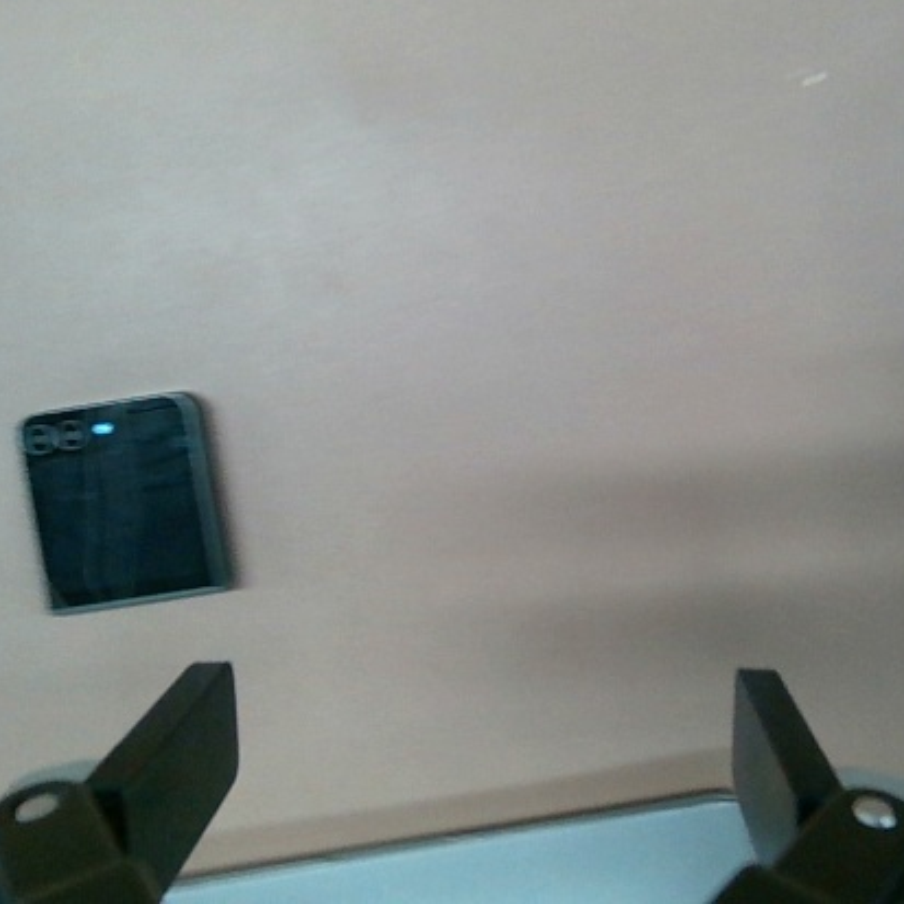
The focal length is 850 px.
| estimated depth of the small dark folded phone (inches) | 14 |
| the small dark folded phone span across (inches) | 3 |
